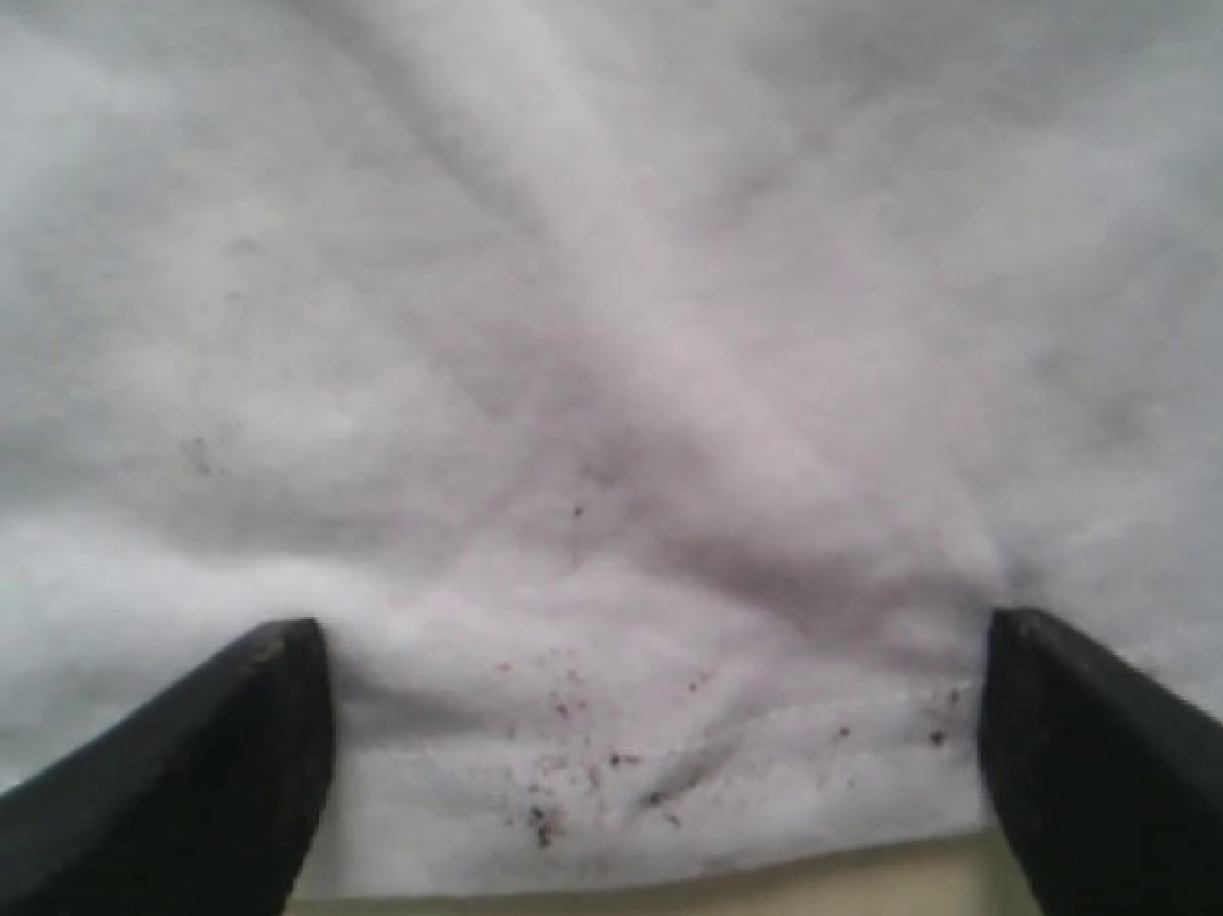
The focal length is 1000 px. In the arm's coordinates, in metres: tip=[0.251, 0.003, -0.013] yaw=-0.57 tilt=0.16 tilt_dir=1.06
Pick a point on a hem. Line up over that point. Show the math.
Hem: pixel (672, 794)
Where the gripper would land: (661, 686)
Gap right in the image ≈ 0.001 m
Gap up in the image ≈ -0.013 m
Image right, in the arm's axes = (cos(yaw), sin(yaw)) = (cos(-0.57), sin(-0.57)) = (0.842, -0.540)
Image up, in the arm's axes = (-sin(yaw), cos(yaw)) = (0.540, 0.842)
Move = gap right × image right + gap up × image up = 0.001 × (0.842, -0.540) + (-0.013) × (0.540, 0.842) = (-0.006, -0.011) m
Goal = tip + move = (0.251, 0.003) + (-0.006, -0.011) = (0.245, -0.008) m
Distance to move = √((-0.006)² + (-0.011)²) = 0.013 m
Already lined up (within 0.02 m)? 0.013 < 0.02, so yes
